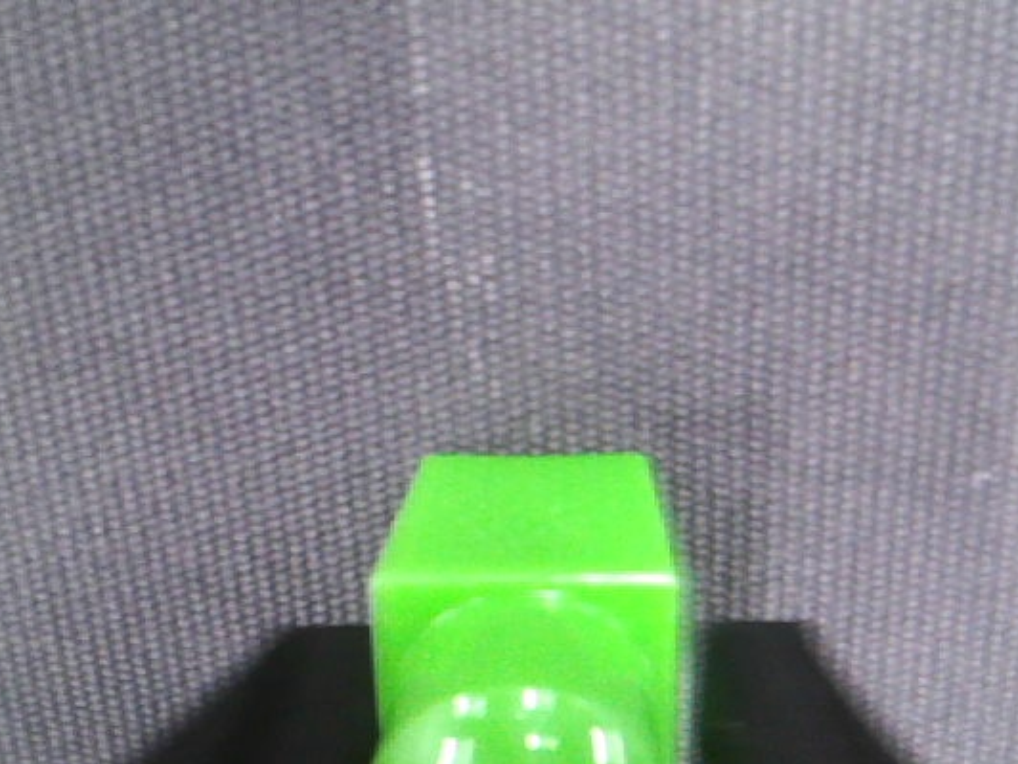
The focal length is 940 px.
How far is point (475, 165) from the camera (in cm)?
11.5
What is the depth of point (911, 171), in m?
0.112
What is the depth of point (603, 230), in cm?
11.6
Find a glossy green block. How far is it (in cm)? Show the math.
Position in the image: (527, 588)
Opposite edges: (377, 682), (677, 690)
Size in the image = √((677 - 377)² + (690 - 682)²) = 300 px
Physical size ≈ 2.8 cm
Distance from the camera = focal length · physical size / size in the image = 940 · 2.8 / 300 = 8.8 cm
